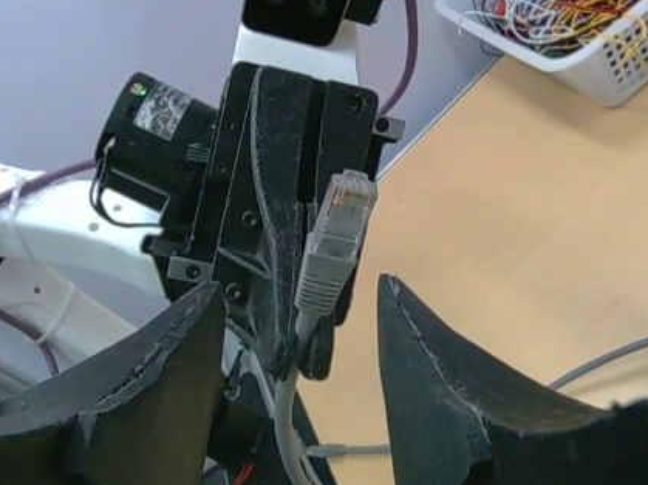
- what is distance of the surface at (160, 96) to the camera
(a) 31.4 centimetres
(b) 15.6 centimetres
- a
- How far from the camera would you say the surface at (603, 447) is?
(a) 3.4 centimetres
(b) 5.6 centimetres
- a
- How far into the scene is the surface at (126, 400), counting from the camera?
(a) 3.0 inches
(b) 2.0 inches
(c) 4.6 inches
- a
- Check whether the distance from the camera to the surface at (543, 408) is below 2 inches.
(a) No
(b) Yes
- a
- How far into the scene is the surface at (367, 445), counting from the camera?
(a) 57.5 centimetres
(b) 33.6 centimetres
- a
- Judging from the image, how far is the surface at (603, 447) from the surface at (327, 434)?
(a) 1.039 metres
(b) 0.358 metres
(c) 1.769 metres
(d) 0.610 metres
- d
